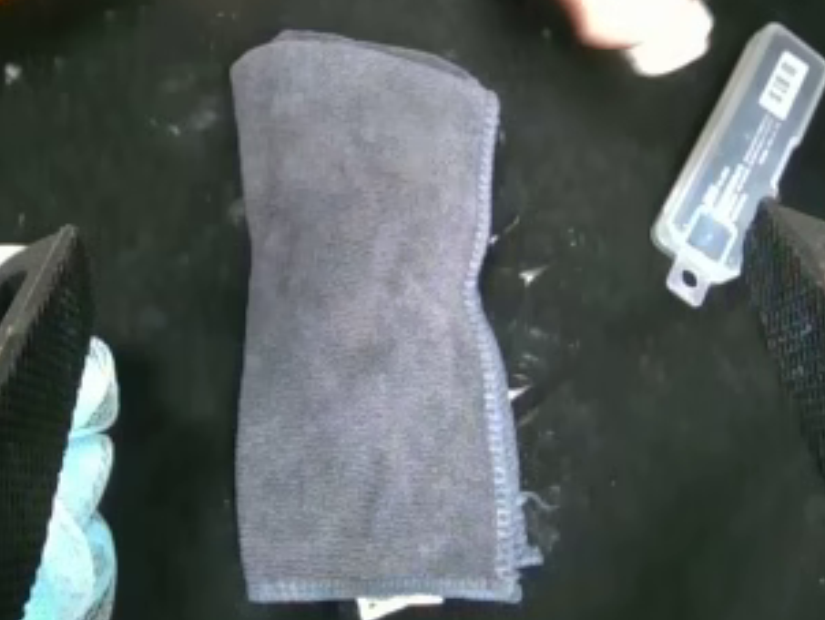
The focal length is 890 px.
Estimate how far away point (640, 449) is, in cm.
31.4
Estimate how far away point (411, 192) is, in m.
0.29
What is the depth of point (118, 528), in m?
0.26
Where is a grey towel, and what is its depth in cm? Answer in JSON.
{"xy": [378, 473], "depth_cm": 26.4}
